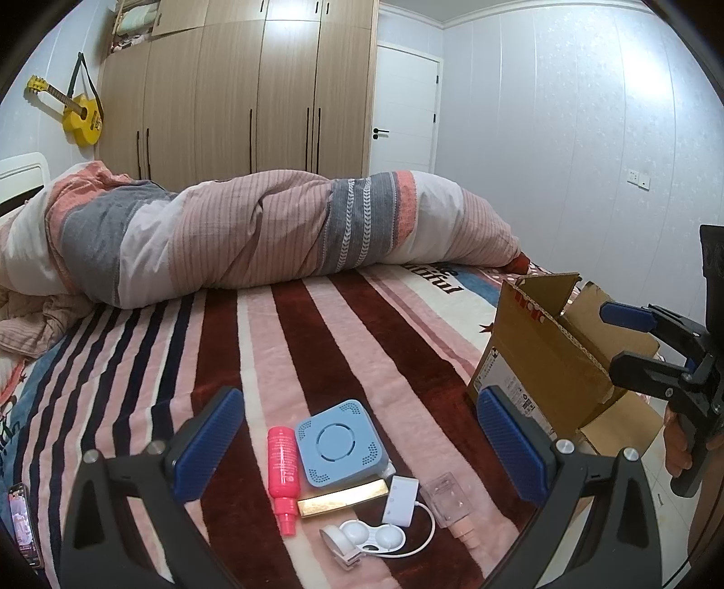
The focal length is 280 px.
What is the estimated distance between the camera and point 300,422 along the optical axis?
0.903ft

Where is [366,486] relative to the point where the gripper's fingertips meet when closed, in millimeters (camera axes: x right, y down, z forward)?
(6, 140, 98)

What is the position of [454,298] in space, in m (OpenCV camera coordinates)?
(0.201, -0.016, 0.567)

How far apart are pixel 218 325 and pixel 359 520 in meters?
0.40

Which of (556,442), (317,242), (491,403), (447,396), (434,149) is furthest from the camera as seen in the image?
(434,149)

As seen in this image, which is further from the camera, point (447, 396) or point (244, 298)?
point (244, 298)

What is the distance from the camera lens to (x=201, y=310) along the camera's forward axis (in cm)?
51.2

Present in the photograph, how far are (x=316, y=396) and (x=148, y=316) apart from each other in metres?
0.44

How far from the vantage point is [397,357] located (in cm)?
39.9

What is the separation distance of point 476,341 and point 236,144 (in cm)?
192.9

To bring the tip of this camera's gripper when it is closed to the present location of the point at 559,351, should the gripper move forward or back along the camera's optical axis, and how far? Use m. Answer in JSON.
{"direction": "forward", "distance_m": 0.054}

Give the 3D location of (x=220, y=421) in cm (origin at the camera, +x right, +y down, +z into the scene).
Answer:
(-5.1, 4.2, 8.6)

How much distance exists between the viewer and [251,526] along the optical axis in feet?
0.61

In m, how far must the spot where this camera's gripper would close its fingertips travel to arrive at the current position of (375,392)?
0.23

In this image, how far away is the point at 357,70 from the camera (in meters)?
1.53

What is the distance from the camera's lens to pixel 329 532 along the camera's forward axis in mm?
172

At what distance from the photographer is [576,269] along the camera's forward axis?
1.54m

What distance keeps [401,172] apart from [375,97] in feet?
7.55

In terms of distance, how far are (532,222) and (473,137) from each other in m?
1.03

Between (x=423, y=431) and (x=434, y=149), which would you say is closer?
(x=423, y=431)

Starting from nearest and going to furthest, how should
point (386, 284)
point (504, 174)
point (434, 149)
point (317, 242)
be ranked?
point (317, 242) → point (386, 284) → point (504, 174) → point (434, 149)

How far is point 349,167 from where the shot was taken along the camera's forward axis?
1976 millimetres

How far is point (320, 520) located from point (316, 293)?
0.43m

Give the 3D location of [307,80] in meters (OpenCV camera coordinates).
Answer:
(-0.377, -1.603, 1.466)

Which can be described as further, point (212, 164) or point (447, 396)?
point (212, 164)

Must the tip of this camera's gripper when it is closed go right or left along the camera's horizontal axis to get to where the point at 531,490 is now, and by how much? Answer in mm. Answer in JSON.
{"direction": "right", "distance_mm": 52}

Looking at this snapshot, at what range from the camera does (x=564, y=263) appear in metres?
1.63
